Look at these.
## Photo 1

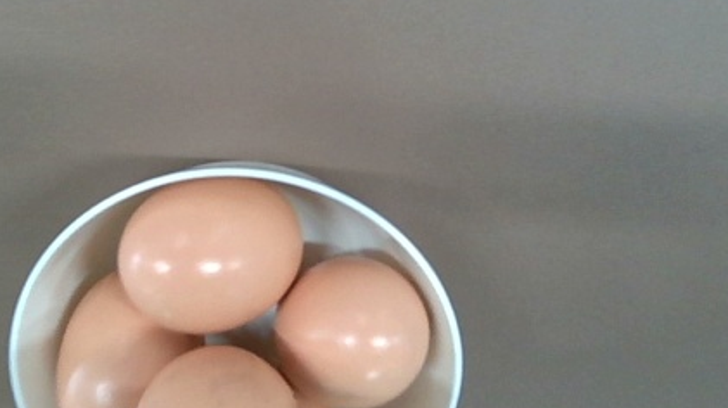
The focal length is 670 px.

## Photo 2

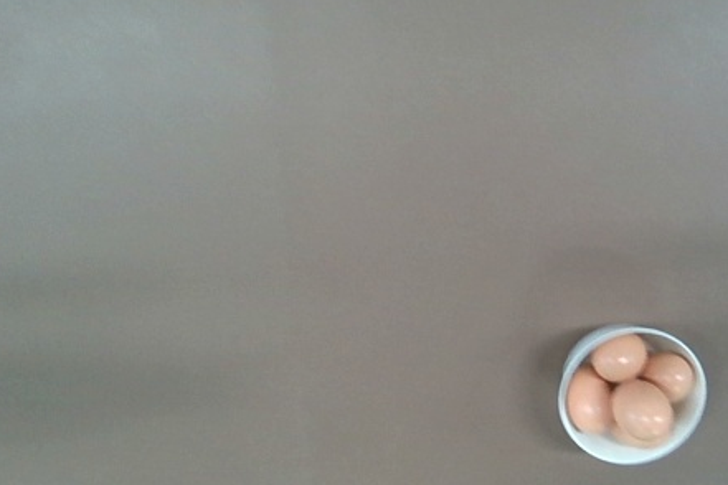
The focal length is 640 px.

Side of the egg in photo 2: right.
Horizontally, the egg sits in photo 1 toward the left.
